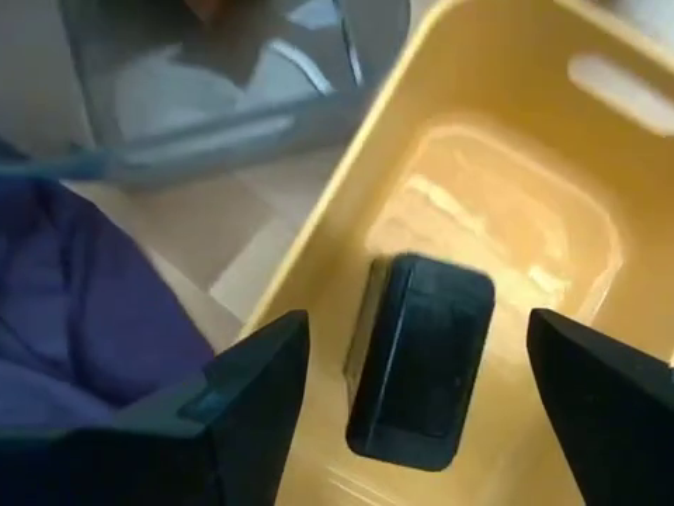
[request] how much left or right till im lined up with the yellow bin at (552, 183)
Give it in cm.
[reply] right: 6.9 centimeters
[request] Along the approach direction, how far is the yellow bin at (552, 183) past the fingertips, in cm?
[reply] ~11.9 centimeters
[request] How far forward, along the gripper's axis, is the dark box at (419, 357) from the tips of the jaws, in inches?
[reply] ~0.5 inches
